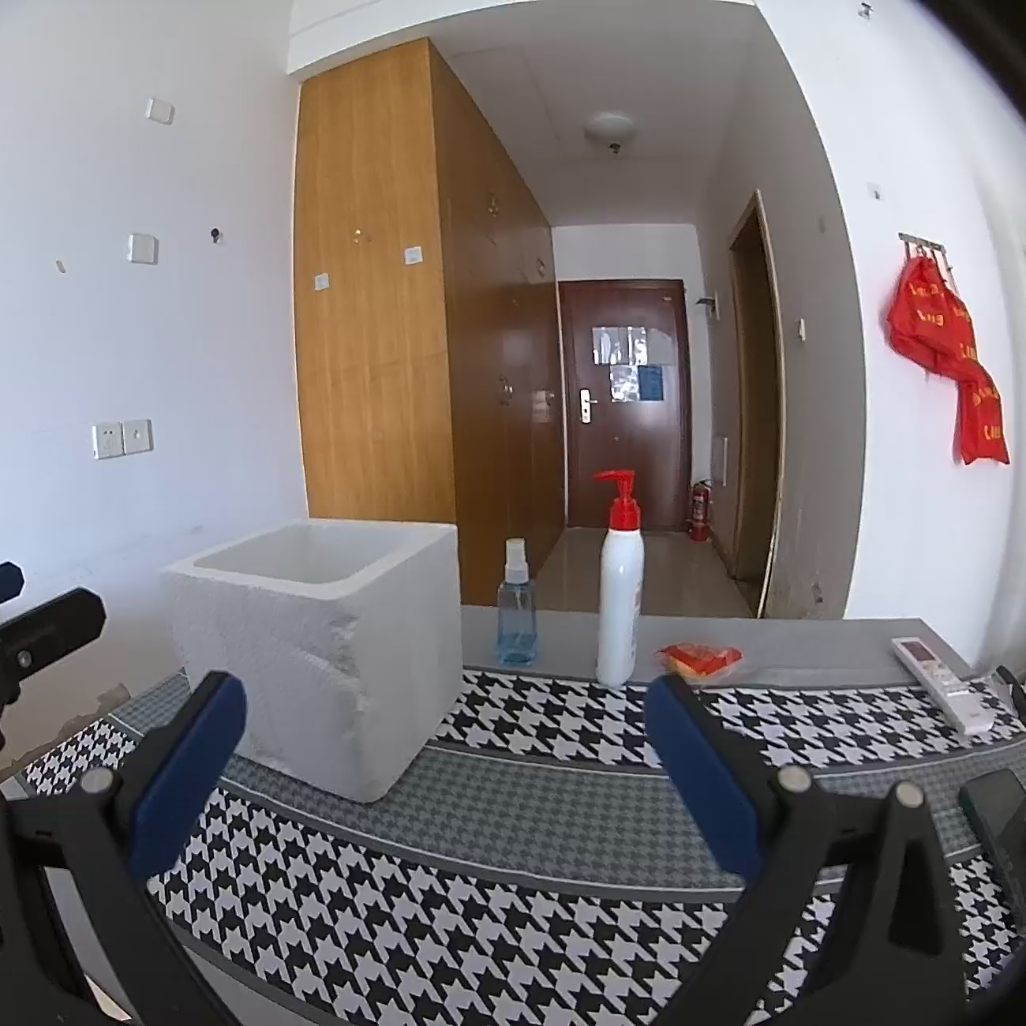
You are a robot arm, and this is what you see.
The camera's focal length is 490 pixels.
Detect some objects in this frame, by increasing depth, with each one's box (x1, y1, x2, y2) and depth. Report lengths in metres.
1. white styrofoam box: [163, 519, 462, 803], 0.258 m
2. white pump bottle: [595, 470, 644, 688], 0.391 m
3. orange snack packet: [661, 643, 743, 680], 0.404 m
4. clear blue spray bottle: [496, 537, 537, 665], 0.470 m
5. white wall socket: [128, 233, 158, 264], 0.931 m
6. white wall socket: [93, 422, 125, 460], 0.958 m
7. white wall socket: [122, 418, 153, 455], 1.038 m
8. wooden wardrobe: [294, 39, 564, 605], 1.426 m
9. brown door: [731, 202, 781, 616], 2.021 m
10. red fire extinguisher: [689, 481, 710, 541], 3.278 m
11. brown door: [560, 281, 690, 530], 3.363 m

